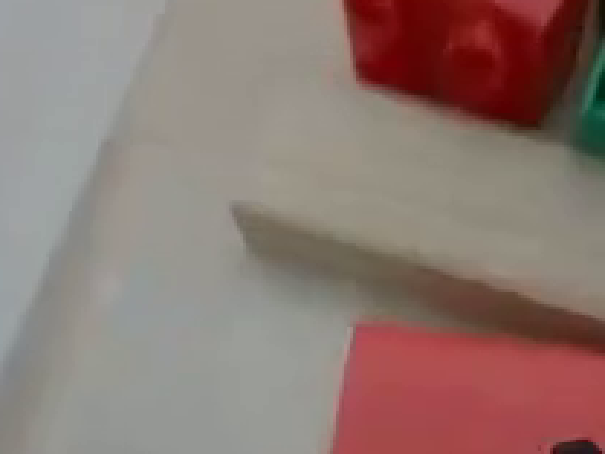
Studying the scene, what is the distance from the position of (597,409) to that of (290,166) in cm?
5.5

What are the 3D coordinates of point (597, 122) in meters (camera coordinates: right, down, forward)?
(0.040, -0.015, 0.126)

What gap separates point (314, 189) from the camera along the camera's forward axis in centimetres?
13.7

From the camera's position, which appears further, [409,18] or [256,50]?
[256,50]

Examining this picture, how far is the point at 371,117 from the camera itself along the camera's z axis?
13.8 centimetres

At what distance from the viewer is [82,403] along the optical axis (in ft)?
0.46

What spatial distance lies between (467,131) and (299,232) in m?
0.03

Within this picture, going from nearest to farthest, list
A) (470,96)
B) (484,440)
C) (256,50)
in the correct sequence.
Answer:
(484,440) → (470,96) → (256,50)

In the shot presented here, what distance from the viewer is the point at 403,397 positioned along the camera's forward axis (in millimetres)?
120

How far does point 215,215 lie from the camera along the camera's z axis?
5.90 inches

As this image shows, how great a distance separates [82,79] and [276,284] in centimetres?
4.7

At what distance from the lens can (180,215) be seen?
15.1 cm

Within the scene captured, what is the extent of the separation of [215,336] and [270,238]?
0.02m

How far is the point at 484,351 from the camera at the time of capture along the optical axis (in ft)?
0.40

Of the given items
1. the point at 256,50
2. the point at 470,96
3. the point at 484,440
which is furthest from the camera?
the point at 256,50

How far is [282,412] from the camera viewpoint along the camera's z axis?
0.445 feet

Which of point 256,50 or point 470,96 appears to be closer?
point 470,96

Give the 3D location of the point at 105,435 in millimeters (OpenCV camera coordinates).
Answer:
(-26, 29, 138)

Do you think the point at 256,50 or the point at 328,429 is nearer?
the point at 328,429

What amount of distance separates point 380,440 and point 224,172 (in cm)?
5.3

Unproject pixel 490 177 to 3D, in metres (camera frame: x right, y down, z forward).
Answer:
(0.026, -0.007, 0.132)

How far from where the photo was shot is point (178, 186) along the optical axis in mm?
153

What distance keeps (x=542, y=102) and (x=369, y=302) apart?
0.04 m
